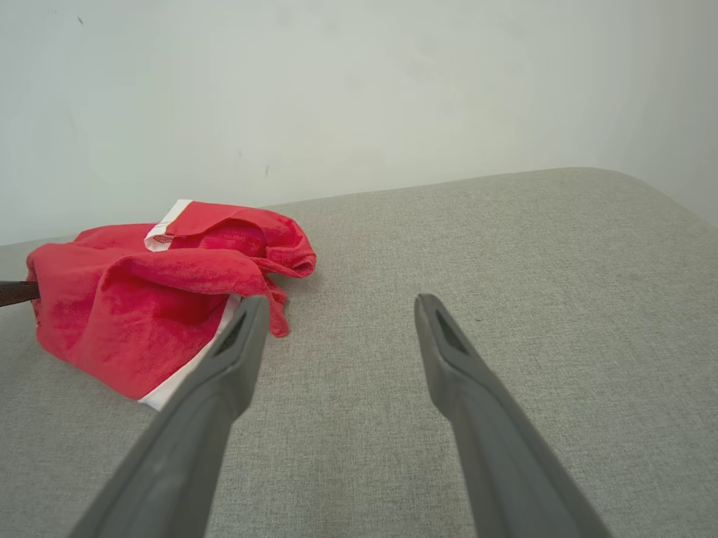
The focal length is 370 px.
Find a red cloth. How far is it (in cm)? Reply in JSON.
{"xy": [128, 307], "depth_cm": 22.2}
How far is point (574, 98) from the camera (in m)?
0.53
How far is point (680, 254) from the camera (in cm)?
29.1
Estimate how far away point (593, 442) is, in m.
0.18
